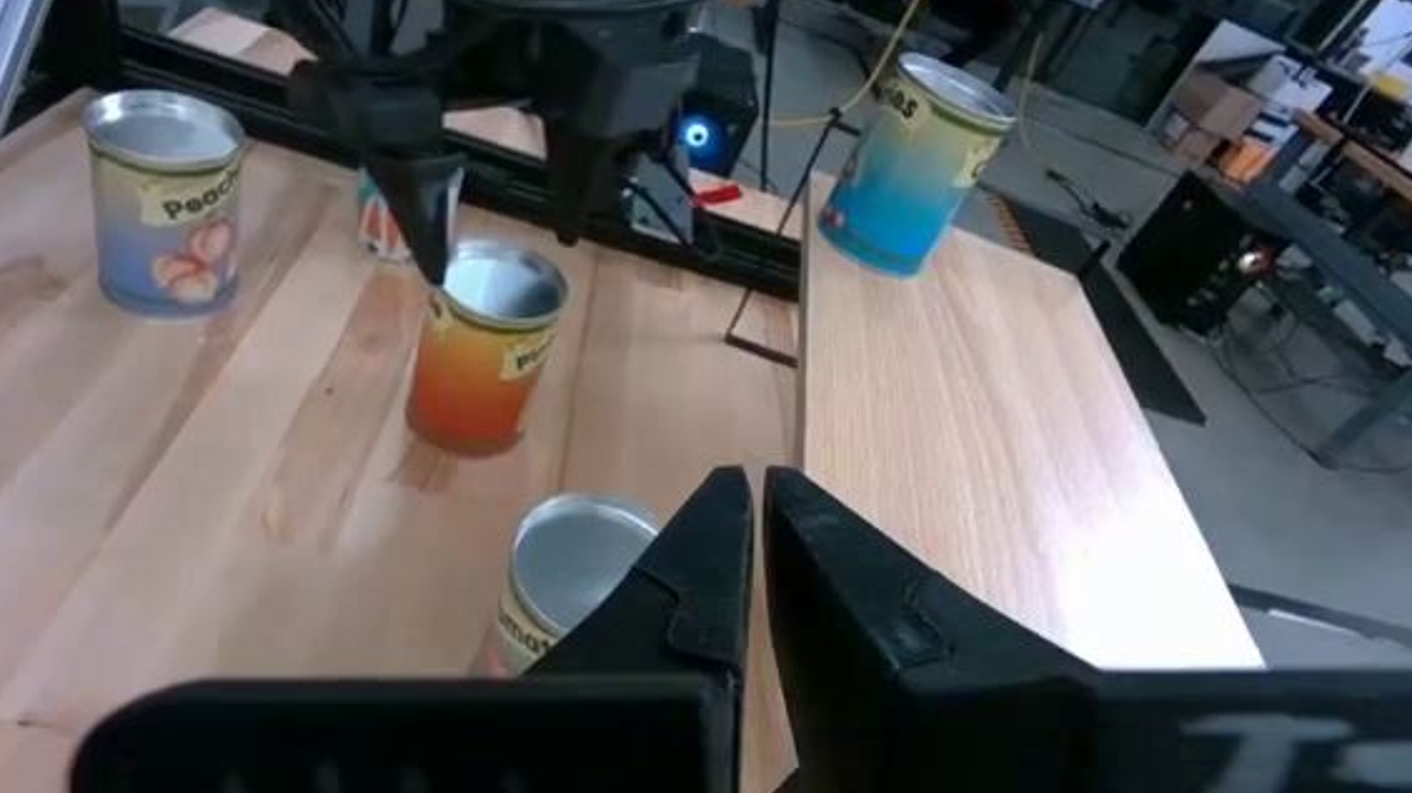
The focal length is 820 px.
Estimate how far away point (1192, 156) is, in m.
4.997
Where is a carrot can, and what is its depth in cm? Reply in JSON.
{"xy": [494, 303], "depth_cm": 39.3}
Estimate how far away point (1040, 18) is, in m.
4.316
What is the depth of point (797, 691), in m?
0.086
